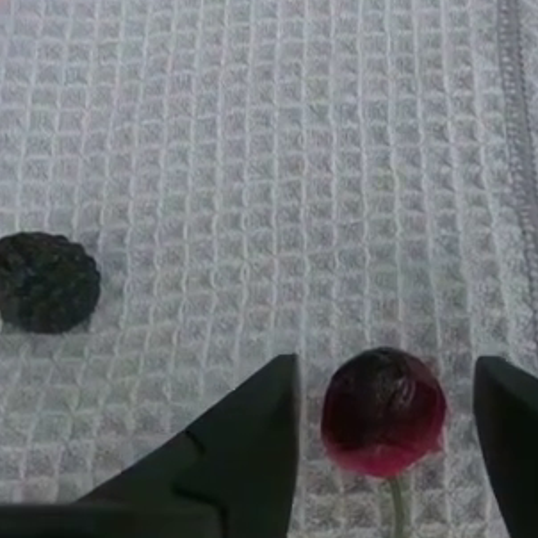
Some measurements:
Scanning the photo from top to bottom, which of the black bumpy berry or the dark red cherry @ (385, 410) would you reach last?
The dark red cherry
Using clock directions with 12 straight ahead, is the dark red cherry @ (385, 410) nearer 3 o'clock or 9 o'clock for someone in front of the camera facing it?
9 o'clock
If the image were rotated 180 degrees in its own plane, which side of the dark red cherry @ (385, 410) would the black bumpy berry be on, left or right?
Right
Ranking the objects by how close they appear to the image's bottom edge, closest first, does the dark red cherry @ (385, 410) rank above the black bumpy berry?
Yes
